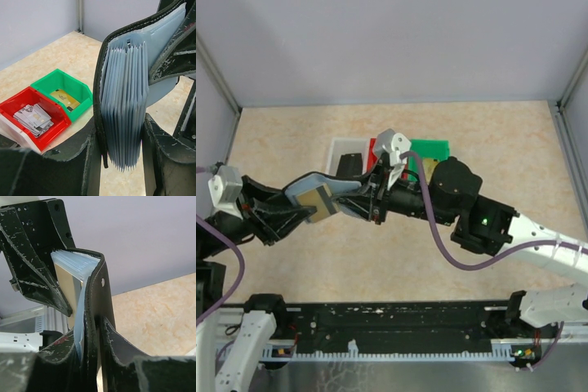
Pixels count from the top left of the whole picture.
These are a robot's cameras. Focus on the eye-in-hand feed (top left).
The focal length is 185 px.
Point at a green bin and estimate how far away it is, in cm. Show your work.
Location: (62, 82)
Edges: (46, 75), (86, 110)
Apparent span = √((86 − 46)² + (110 − 75)²) = 53 px
Actual span ≈ 18.8 cm
Distance from the camera = focal length × actual span ÷ apparent span = 185 × 18.8 ÷ 53 = 65.6 cm
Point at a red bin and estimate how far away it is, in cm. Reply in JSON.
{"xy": [9, 108], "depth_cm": 55.6}
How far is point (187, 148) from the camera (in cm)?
8.0
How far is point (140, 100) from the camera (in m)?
0.104
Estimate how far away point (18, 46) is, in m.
0.778
